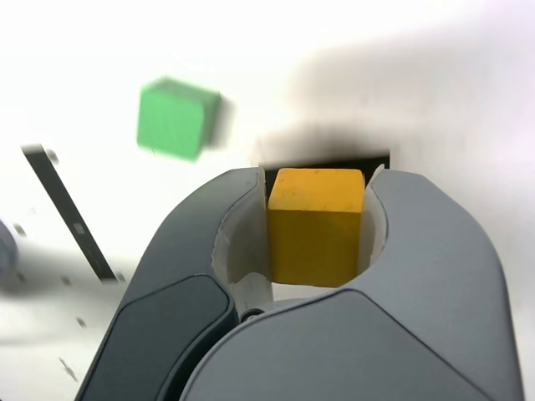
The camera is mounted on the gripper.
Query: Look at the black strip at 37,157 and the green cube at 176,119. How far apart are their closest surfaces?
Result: 11.3 centimeters.
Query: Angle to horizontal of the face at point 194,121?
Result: 1 degree.
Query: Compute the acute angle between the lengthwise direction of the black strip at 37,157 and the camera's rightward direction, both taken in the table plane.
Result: 79 degrees.
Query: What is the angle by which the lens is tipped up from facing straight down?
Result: 32 degrees.
